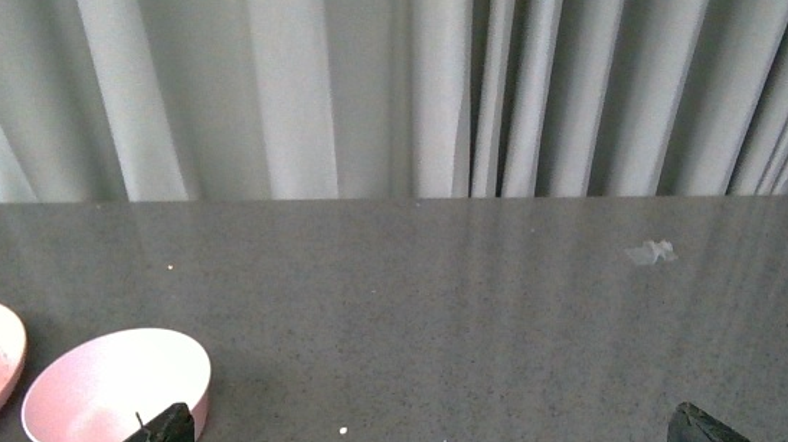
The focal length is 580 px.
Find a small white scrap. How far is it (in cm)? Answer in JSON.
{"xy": [650, 251], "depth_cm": 63.4}
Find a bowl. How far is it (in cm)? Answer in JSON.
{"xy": [105, 388], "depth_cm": 42.8}
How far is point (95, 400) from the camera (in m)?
0.422
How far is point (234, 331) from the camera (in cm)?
51.0
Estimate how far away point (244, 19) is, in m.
0.633
